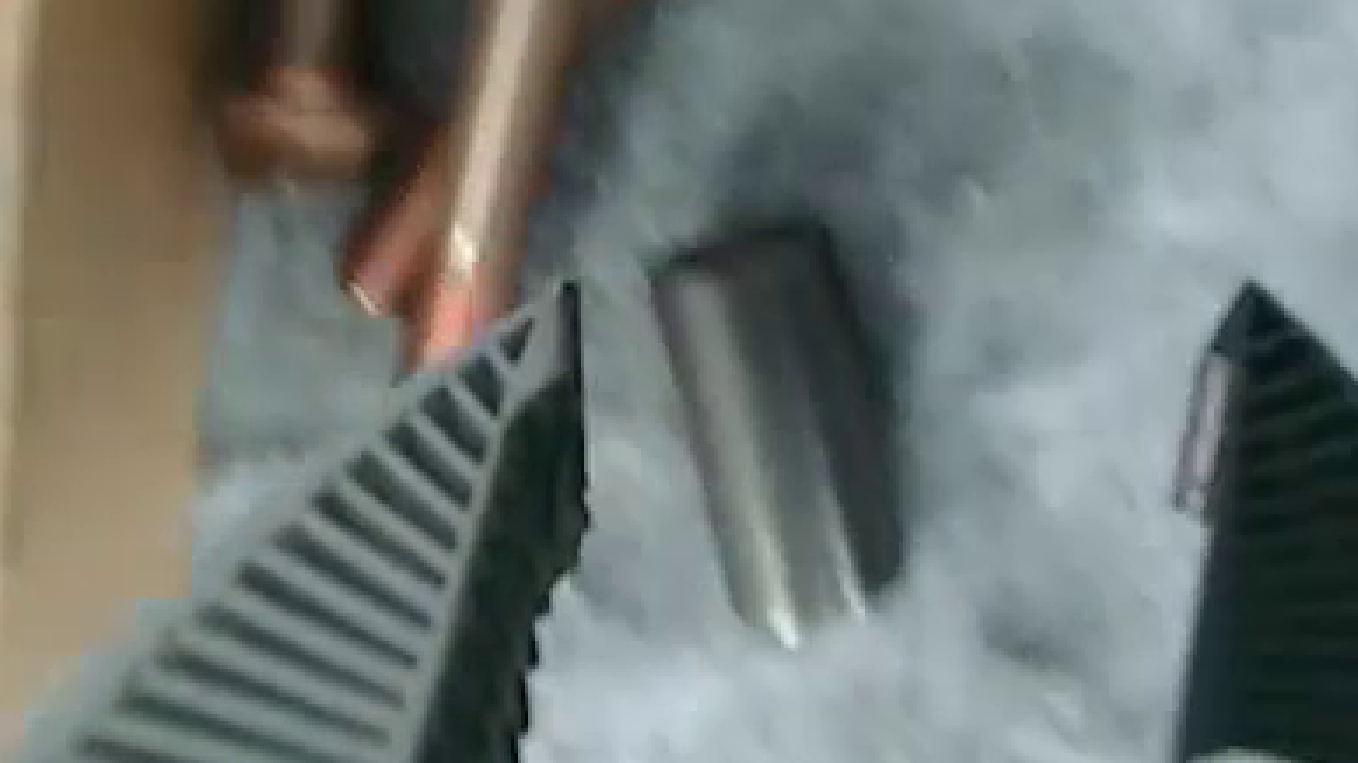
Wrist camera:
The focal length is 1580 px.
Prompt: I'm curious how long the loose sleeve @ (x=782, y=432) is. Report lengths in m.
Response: It measures roughly 0.039 meters.

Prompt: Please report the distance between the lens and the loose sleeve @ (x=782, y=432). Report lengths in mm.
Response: It's roughly 150 millimeters from the lens.

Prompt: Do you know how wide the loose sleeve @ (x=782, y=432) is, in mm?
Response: 20 millimeters

